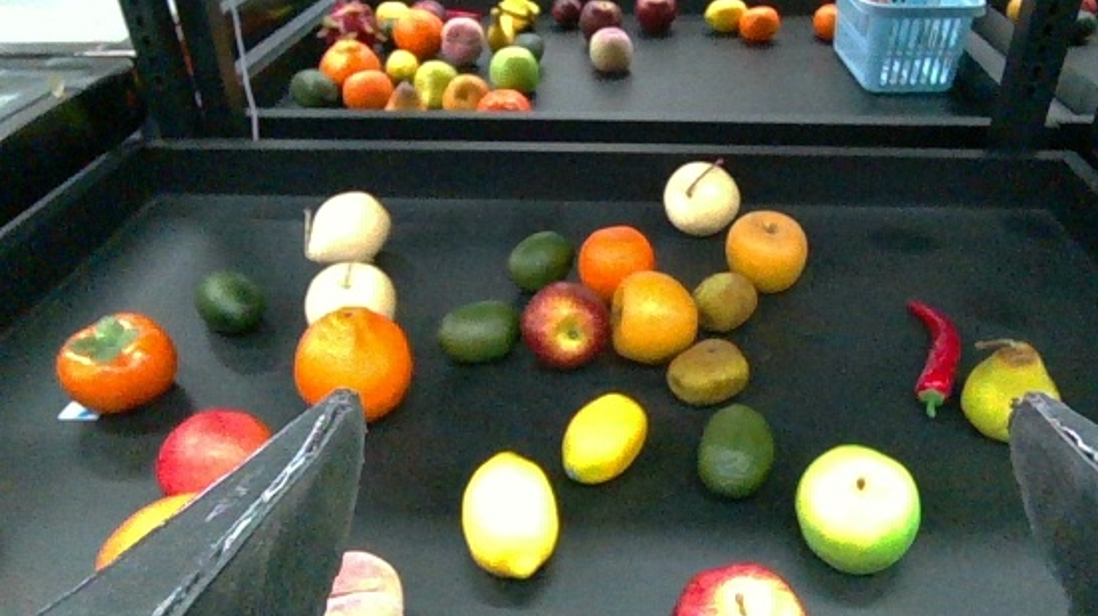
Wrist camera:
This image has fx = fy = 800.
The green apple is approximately 8.5 cm in width.
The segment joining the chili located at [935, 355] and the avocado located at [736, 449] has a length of 24.6 cm.
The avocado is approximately 5.7 cm in width.
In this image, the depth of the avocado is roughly 60.0 cm.
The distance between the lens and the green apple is 54.0 cm.
